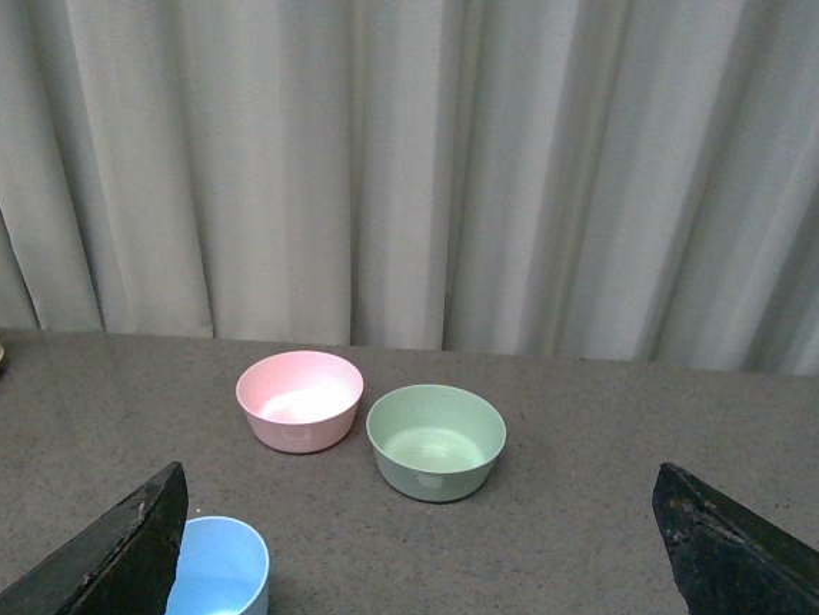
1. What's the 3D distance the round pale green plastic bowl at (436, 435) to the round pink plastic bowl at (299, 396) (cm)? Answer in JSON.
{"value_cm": 14.9}
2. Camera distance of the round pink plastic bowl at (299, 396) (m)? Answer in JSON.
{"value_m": 0.591}
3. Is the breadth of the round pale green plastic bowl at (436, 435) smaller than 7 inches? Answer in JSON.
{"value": true}
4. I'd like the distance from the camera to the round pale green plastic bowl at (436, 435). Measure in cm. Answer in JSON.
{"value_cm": 53.6}
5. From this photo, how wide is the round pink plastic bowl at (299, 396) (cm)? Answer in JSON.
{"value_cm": 11.2}
